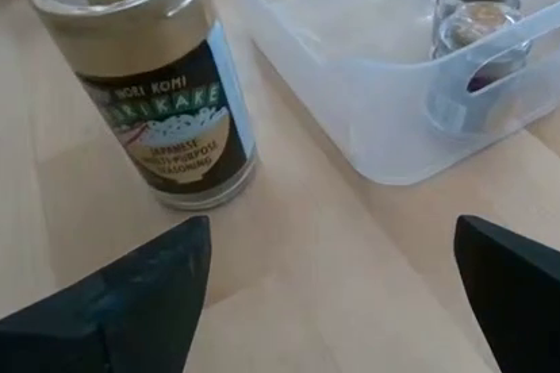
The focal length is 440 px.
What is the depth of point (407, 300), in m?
0.180
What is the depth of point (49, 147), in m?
0.267
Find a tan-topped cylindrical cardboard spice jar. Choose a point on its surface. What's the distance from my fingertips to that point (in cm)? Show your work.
Where the fingertips would meet: at (341, 238), depth ≈ 10.9 cm
Tan-topped cylindrical cardboard spice jar: at (158, 47), depth ≈ 14.7 cm
Forward = object depth − fingertip depth = 14.7 − 10.9 = 3.8 cm
Right of the fingertips ≈ -5.7 cm
Down from the fingertips ≈ -5.7 cm
Total distance = √(forward² + right² + down²) = √(3.8² + (-5.7)² + (-5.7)²) = 8.9 cm
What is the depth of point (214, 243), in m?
0.210
